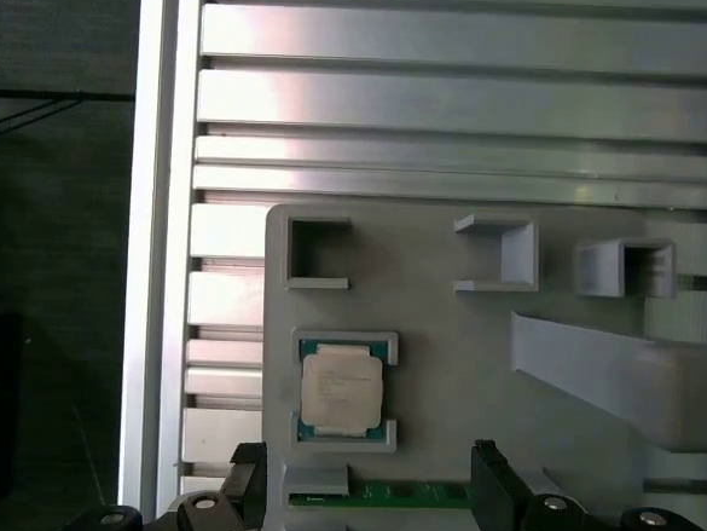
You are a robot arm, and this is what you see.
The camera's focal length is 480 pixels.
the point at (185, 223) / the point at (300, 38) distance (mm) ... 129
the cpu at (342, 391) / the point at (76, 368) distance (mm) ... 1068
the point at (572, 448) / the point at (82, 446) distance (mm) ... 1151
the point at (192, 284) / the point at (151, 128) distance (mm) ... 95
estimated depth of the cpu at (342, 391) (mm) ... 256
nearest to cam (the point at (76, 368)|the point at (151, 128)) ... point at (151, 128)
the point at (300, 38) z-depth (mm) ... 283
